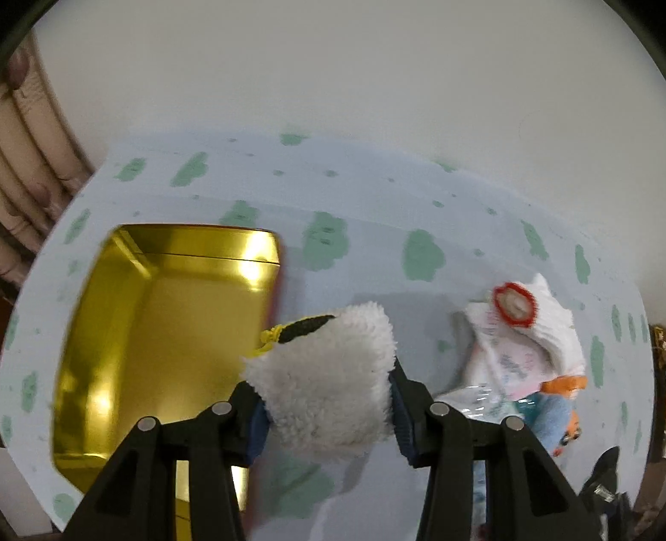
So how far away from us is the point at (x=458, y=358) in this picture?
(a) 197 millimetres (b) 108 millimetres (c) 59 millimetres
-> (a) 197 millimetres
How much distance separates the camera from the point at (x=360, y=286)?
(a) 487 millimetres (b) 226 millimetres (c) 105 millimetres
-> (b) 226 millimetres
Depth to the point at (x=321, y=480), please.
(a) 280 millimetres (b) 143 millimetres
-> (b) 143 millimetres
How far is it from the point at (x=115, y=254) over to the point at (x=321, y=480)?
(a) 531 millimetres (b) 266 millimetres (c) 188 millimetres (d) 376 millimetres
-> (b) 266 millimetres
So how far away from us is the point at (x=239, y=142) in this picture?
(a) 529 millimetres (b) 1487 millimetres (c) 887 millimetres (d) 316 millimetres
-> (d) 316 millimetres
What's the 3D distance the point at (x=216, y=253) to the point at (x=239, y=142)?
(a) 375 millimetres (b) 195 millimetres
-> (b) 195 millimetres
